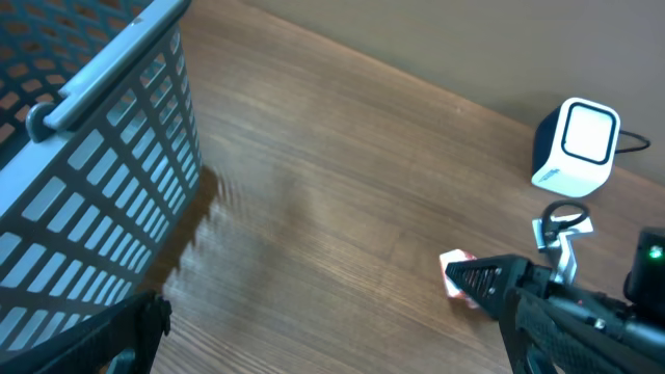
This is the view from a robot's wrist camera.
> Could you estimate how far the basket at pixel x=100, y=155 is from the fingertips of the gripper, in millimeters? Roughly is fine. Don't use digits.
Two hundred three millimetres
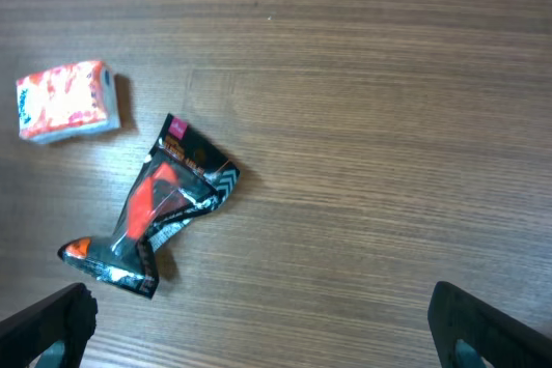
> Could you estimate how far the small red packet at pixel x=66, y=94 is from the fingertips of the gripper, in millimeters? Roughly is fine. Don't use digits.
Two hundred thirty-nine millimetres
